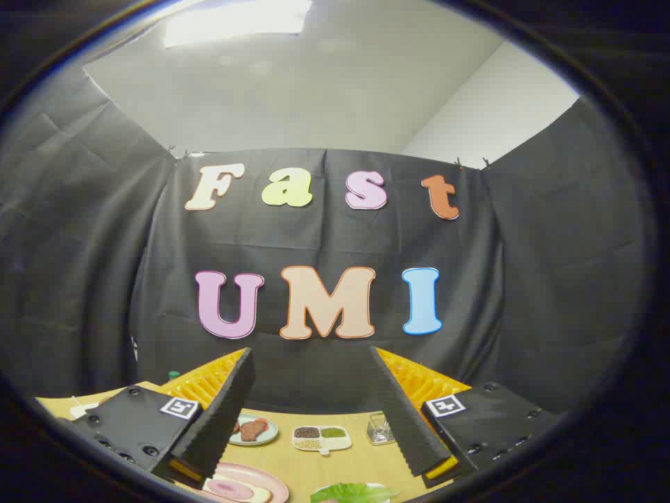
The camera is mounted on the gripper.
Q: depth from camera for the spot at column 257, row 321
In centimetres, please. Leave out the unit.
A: 80.7
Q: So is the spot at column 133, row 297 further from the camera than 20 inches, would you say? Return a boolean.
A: True
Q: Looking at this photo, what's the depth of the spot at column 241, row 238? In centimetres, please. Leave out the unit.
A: 93.0
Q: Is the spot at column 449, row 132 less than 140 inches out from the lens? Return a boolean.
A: True
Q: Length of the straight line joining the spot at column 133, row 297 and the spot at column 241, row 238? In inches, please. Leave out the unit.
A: 25.6
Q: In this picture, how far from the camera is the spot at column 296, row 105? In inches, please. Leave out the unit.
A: 74.5
